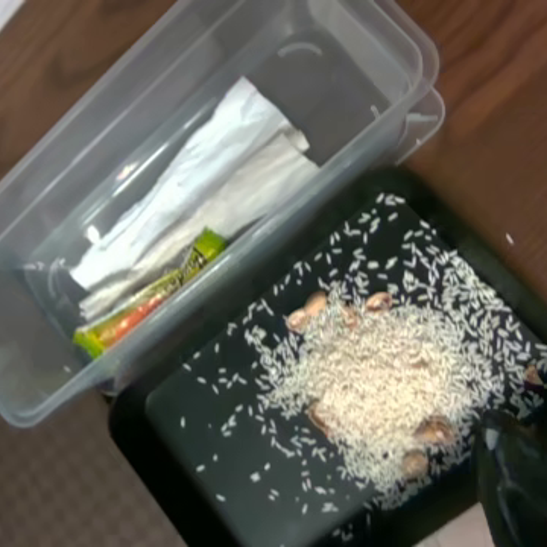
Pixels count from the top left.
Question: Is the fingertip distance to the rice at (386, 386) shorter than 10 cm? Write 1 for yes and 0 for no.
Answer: 0

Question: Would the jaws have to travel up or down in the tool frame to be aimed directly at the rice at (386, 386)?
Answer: Move down.

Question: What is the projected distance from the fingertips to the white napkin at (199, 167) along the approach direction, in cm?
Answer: Approximately 28.6 cm.

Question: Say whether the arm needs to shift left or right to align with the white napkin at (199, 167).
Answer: Confirmed: left.

